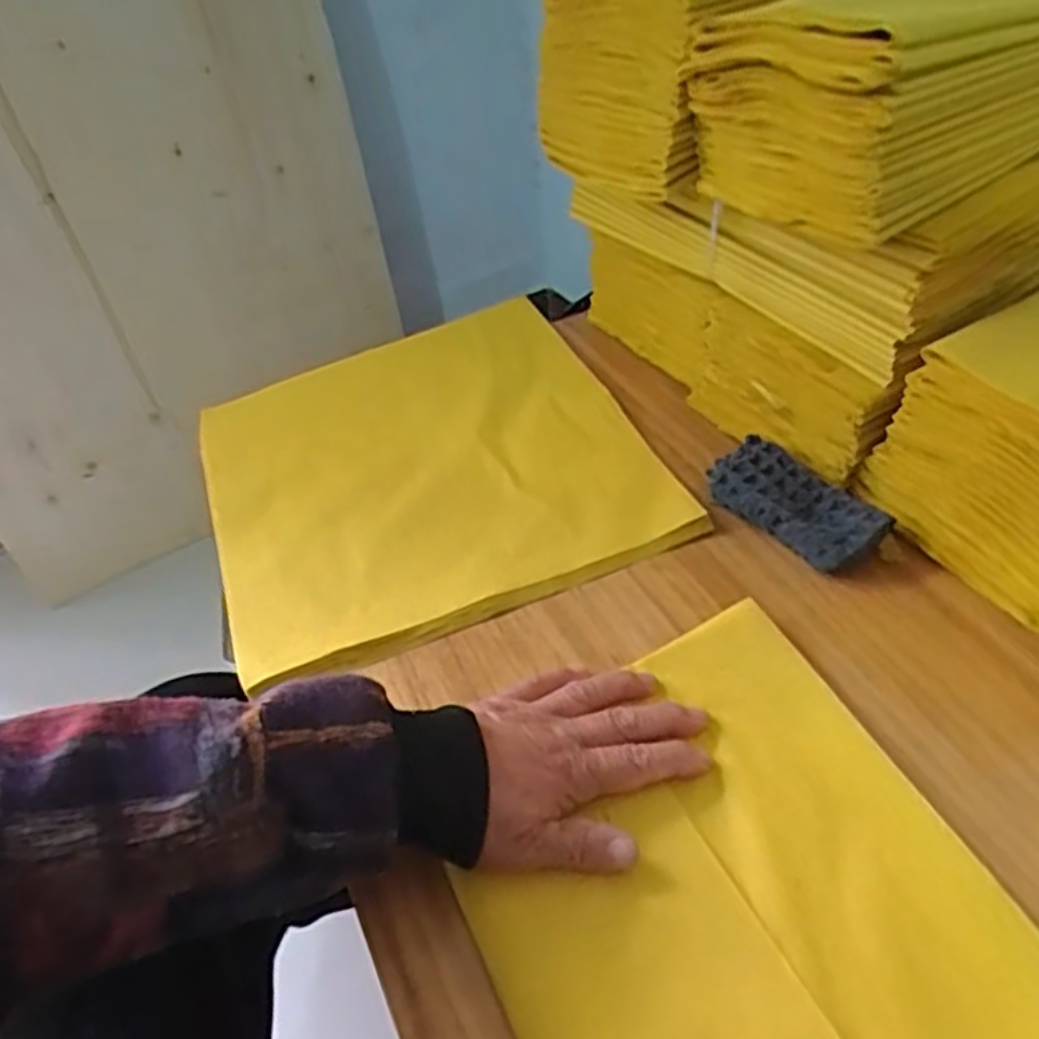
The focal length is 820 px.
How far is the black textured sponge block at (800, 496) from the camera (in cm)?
52.3
